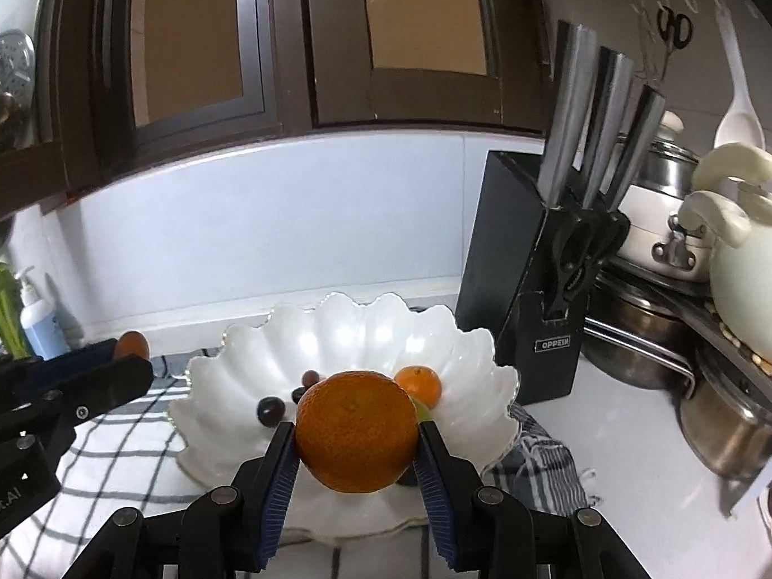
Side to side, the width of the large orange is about 4.1 cm.
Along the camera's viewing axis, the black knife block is 25.6 cm out.
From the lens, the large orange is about 10.5 cm away.
